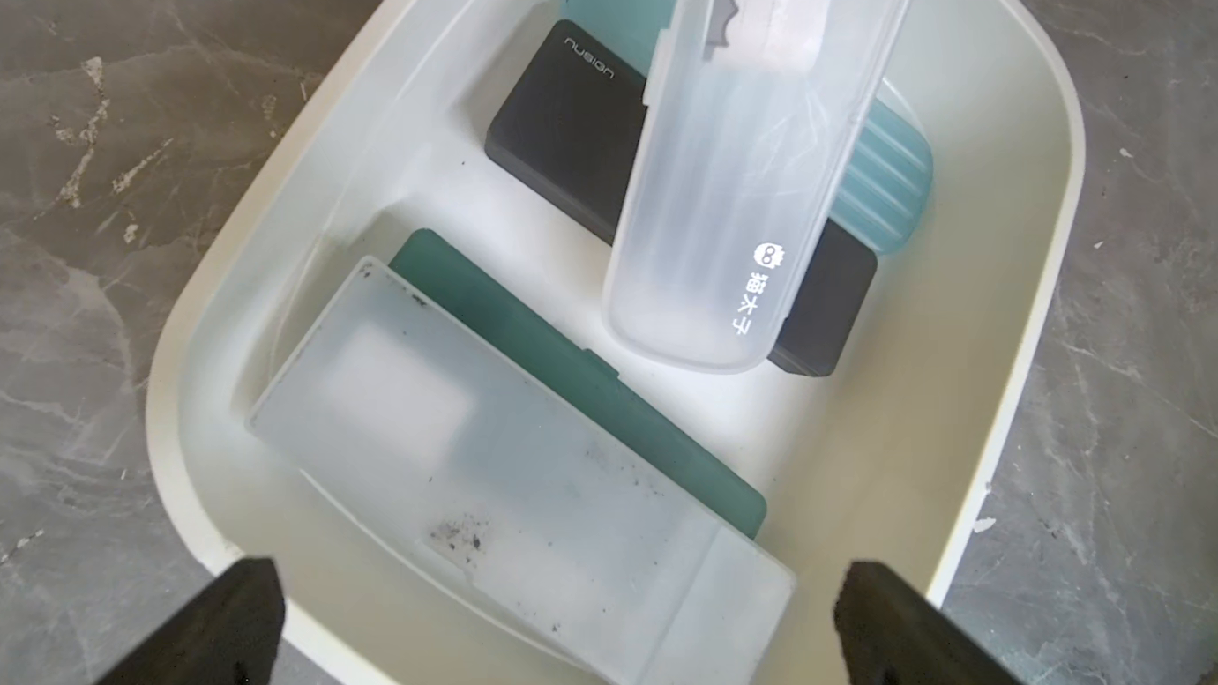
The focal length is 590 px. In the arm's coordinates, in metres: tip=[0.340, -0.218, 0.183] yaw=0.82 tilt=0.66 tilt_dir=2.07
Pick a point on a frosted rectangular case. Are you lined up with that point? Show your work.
Frosted rectangular case: at (465, 465)
Going straight down, the gripper lands at: (465, 462)
Gap right in the image: about 0.000 m
Gap up in the image: about 0.000 m
Image right, in the arm's axes = (cos(yaw), sin(yaw)) = (cos(0.82), sin(0.82)) = (0.682, 0.731)
Image up, in the arm's axes = (-sin(yaw), cos(yaw)) = (-0.731, 0.682)
Move = gap right * image right + gap up * image up = 0.000 * (0.682, 0.731) + 0.000 * (-0.731, 0.682) = (0.000, 0.000) m
Target = tip + move = (0.340, -0.218) + (0.000, 0.000) = (0.340, -0.218) m
Distance to move = sqrt(0.000^2 + 0.000^2) = 0.000 m
Lined up (within 0.02 m)? 0.000 < 0.02, so yes
